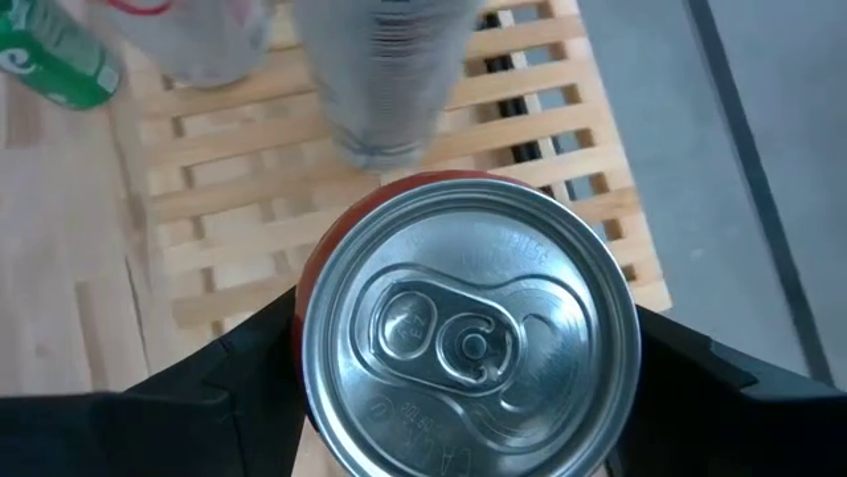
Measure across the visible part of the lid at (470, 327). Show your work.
Actual size ≈ 5.3 cm
Opposite edges: (306, 327), (637, 327)
Apparent size = 637 - 306 = 331 px
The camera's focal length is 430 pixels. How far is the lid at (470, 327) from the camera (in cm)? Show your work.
Depth = focal length · actual size / apparent size = 430 · 5.3 / 331 = 6.9 cm
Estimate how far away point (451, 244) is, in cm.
7.0
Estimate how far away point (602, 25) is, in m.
1.407
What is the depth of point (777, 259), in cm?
135.7
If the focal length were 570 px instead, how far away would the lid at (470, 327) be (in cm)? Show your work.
Depth = focal length · actual size / apparent size = 570 · 5.3 / 331 = 9.1 cm
